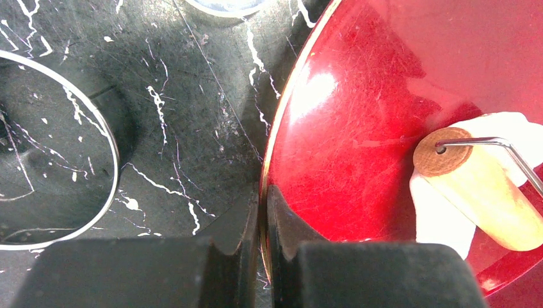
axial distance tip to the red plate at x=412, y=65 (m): 0.04
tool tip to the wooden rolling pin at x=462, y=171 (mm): 102
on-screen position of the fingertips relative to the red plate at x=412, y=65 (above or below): below
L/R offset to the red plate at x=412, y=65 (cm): 8 to the right
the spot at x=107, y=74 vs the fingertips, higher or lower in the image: higher
